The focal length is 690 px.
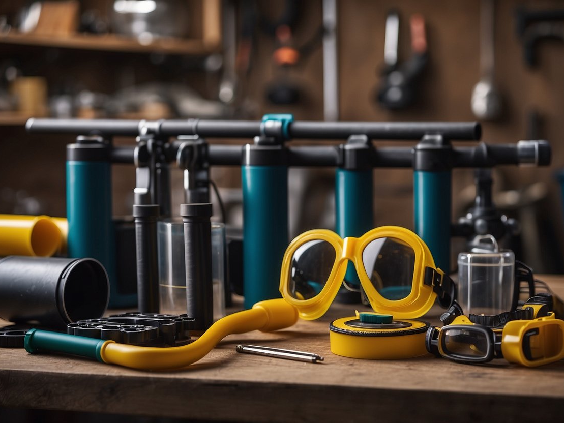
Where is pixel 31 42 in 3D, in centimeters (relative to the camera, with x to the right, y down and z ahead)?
(-92, -62, 256)

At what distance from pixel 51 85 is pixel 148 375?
246 centimetres

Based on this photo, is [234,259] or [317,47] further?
[317,47]

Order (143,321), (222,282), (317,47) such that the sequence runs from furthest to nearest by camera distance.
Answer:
(317,47)
(222,282)
(143,321)

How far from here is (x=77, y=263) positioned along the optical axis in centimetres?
96

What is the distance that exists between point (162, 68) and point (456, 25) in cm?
132

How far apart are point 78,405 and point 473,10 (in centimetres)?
275

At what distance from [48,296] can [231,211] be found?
1914 mm

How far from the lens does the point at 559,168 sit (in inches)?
118

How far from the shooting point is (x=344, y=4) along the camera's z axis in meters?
3.17

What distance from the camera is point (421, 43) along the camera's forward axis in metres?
3.06

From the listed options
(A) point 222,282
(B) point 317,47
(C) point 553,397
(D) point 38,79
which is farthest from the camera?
(B) point 317,47

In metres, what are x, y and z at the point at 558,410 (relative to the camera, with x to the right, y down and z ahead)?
(0.26, 0.19, 0.65)

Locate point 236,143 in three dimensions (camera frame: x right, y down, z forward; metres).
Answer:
(-0.19, -0.29, 2.97)

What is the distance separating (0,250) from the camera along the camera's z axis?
1146 mm

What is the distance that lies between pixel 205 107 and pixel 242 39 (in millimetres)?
550

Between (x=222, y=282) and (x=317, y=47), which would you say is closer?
(x=222, y=282)

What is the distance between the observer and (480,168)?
1111 millimetres

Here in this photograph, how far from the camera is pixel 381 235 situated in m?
0.94

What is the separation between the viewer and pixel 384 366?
77 centimetres

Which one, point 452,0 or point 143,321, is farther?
point 452,0

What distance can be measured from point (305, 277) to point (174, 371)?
0.95 ft

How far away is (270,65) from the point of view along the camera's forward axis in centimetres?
325
